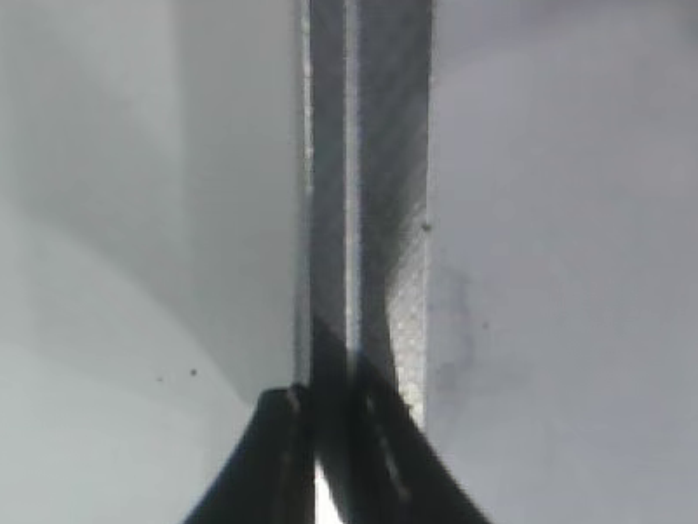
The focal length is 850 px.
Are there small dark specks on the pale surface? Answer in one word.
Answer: Yes
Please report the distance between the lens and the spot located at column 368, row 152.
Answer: approx. 4.4 inches
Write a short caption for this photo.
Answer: Dark gripper fingers near a grey vertical strip between two pale surfaces.
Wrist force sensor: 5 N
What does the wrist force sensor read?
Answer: 5 N
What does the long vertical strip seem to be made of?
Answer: It seems to be made of metal.
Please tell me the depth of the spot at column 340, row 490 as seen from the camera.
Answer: approx. 5.3 inches
